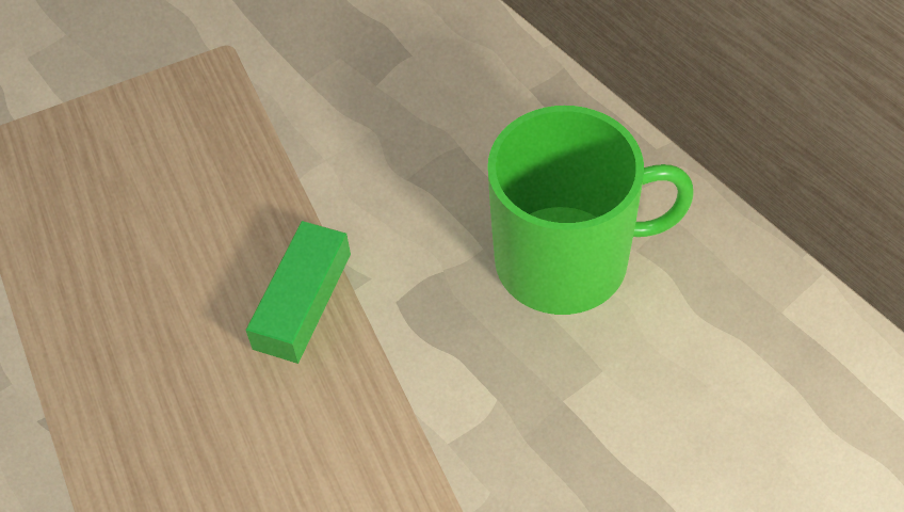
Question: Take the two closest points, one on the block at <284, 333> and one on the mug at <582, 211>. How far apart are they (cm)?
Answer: 9.4 centimeters

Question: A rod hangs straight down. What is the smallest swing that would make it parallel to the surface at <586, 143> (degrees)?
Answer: 1°

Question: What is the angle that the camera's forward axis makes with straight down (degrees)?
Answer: 33°

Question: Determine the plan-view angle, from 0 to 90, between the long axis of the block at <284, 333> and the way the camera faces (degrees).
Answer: 24°

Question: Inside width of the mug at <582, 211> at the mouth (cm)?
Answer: 8.3 centimeters

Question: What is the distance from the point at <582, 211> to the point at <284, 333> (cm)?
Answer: 21.7 centimeters

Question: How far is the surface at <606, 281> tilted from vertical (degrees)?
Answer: 2°

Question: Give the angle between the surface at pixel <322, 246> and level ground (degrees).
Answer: 0°

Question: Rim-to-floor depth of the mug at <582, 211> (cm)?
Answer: 9.7 centimeters

